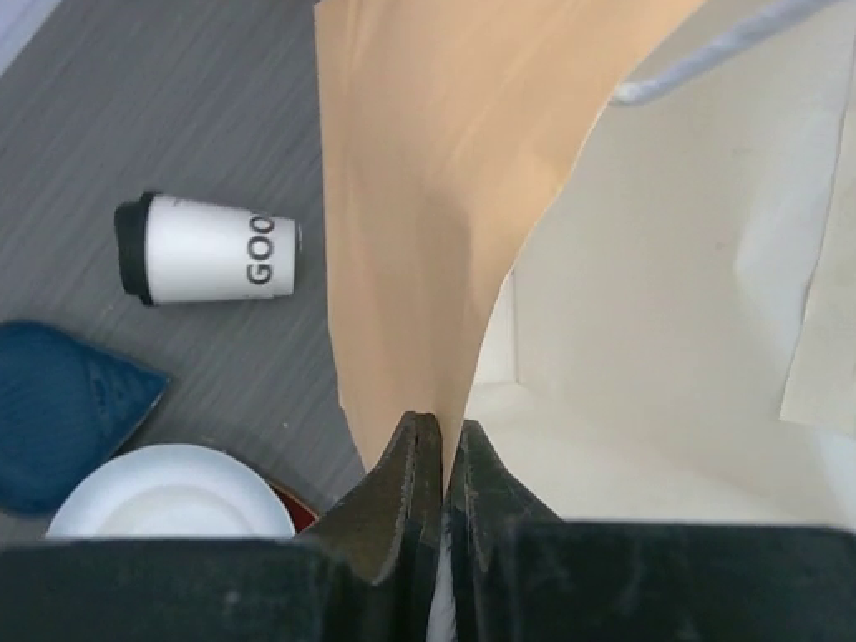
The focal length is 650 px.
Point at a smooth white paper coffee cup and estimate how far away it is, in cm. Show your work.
Pixel: (201, 241)
Edges: (205, 203), (210, 300)
Apparent size = sqrt((210 - 205)**2 + (300 - 203)**2) = 97 px
Actual size ~ 7.4 cm
Depth = focal length * actual size / apparent size = 650 * 7.4 / 97 = 49.6 cm
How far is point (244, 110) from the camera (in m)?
0.578
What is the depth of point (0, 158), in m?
0.585
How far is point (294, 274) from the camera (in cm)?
52.0
